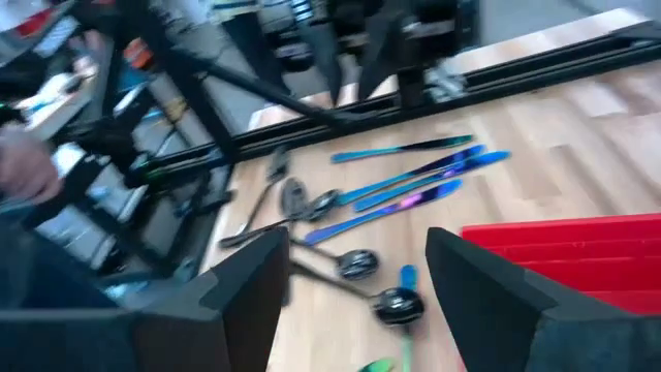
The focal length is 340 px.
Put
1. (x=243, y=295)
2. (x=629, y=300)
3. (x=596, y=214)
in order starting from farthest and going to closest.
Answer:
(x=596, y=214)
(x=629, y=300)
(x=243, y=295)

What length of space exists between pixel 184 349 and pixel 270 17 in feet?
1.113

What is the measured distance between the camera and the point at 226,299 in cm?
6.1

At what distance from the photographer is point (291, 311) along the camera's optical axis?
401 millimetres

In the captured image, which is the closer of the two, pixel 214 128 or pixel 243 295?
pixel 243 295

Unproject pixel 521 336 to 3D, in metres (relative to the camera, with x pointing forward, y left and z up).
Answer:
(0.064, -0.037, -0.029)

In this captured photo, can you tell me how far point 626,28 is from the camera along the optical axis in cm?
53.2

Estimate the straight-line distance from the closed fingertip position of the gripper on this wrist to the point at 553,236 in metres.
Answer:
0.236

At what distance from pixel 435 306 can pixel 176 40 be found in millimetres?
511

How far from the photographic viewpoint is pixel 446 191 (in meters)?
0.450

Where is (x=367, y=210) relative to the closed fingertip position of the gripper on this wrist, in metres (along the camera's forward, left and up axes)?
(0.366, -0.043, -0.018)

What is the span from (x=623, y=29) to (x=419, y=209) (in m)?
0.456

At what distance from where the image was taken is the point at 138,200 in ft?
7.089

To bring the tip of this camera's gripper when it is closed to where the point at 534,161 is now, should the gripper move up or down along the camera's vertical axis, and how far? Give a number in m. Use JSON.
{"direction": "up", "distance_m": 0.048}

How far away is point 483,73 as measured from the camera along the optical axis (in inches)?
22.69

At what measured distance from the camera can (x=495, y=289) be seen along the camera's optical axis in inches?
2.80

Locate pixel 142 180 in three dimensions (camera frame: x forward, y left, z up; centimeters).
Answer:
(71.7, 40.1, 0.8)

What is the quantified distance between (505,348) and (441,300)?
28 millimetres

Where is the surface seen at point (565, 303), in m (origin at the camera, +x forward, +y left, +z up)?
(0.061, -0.043, -0.022)

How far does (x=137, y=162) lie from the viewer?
0.715 meters

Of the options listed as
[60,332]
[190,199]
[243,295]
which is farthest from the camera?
[190,199]

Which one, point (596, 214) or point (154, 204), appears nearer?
point (596, 214)

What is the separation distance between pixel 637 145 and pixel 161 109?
2050mm

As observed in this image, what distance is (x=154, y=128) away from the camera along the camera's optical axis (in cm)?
290.0

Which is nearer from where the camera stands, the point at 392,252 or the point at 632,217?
the point at 632,217

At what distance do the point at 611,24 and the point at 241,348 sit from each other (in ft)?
2.515

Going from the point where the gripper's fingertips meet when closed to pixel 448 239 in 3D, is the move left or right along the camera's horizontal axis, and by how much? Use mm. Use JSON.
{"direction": "right", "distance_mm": 23}
